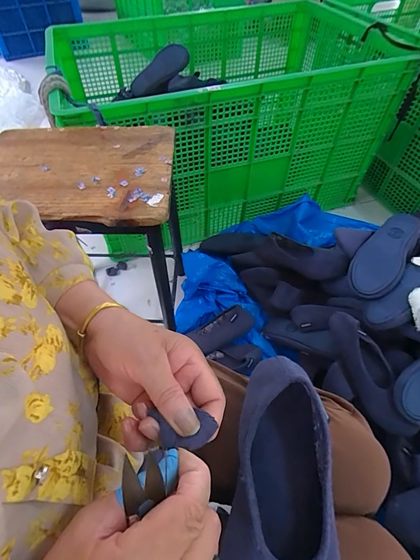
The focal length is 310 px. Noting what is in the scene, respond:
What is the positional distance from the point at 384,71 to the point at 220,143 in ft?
1.627

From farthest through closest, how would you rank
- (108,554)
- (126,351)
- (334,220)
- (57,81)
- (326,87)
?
(334,220)
(326,87)
(57,81)
(126,351)
(108,554)

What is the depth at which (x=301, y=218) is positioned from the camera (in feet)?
3.613

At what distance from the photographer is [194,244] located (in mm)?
1178

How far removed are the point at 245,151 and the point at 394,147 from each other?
0.675m

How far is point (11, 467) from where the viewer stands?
0.175 metres

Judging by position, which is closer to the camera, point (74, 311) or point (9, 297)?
point (9, 297)

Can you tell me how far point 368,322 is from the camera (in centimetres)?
71.8

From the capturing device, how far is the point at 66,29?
1.064 metres

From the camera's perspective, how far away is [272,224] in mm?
1134

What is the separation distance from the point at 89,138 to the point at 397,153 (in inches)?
45.49

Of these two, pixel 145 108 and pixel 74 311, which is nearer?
pixel 74 311

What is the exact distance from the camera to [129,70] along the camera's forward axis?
119.8cm

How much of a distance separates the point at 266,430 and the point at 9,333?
260 millimetres

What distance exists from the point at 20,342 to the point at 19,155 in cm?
56.4

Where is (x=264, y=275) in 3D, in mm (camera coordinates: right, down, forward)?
(166, -14, 956)

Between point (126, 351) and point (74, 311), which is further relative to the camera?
point (74, 311)

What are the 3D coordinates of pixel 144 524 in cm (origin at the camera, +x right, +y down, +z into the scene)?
(-3.3, 12.2, 16.0)

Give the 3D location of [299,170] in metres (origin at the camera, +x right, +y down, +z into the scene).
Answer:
(0.320, -0.396, 1.117)

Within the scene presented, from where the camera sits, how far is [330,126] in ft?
3.192

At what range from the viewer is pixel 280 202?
116.9 cm

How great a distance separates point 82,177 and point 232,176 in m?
0.545

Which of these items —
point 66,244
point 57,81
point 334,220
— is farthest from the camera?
point 334,220
